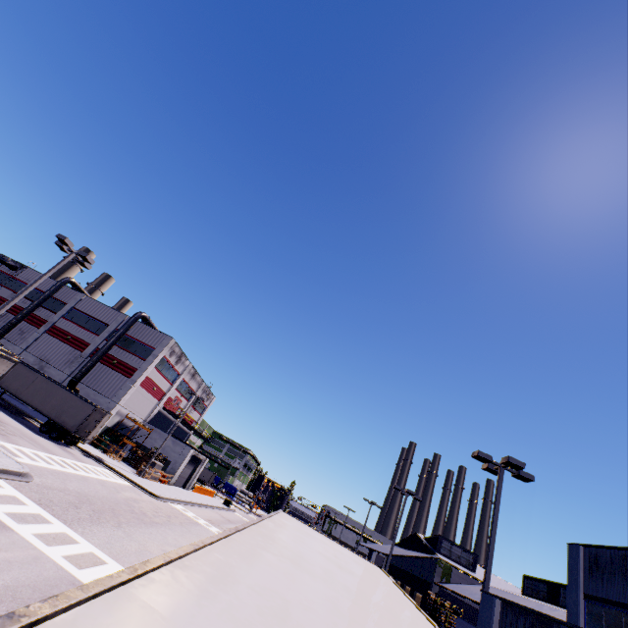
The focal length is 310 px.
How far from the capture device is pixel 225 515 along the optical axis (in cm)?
4584

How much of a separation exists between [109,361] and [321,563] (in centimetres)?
4529

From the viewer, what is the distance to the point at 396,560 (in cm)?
5209

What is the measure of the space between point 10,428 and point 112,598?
3196 cm

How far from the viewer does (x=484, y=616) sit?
10.8 metres

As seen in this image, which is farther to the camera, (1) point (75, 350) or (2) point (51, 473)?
(1) point (75, 350)

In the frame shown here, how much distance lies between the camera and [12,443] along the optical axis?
19.9 meters

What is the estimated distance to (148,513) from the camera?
2203cm

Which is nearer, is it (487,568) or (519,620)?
(519,620)

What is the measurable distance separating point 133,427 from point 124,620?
45702mm

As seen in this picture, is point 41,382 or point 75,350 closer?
point 41,382

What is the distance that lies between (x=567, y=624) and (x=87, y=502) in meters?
20.8

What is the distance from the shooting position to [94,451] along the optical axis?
32.7 m

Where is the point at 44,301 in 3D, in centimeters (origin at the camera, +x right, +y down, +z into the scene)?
(-3766, -172, 4391)

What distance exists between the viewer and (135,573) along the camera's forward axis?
1395 mm

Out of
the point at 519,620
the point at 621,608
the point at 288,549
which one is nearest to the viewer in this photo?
the point at 288,549

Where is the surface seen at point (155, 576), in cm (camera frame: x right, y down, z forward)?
(-77, 127, 152)

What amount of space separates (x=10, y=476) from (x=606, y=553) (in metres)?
29.7

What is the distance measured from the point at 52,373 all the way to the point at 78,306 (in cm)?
1024

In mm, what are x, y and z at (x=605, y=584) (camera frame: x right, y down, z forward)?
(14853, 13755, 15977)

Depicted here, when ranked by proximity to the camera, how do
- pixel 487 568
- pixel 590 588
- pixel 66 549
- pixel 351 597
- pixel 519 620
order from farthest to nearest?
pixel 590 588, pixel 487 568, pixel 66 549, pixel 519 620, pixel 351 597

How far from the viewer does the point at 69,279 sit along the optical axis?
45969 millimetres

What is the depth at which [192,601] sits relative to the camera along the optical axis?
4.85 feet
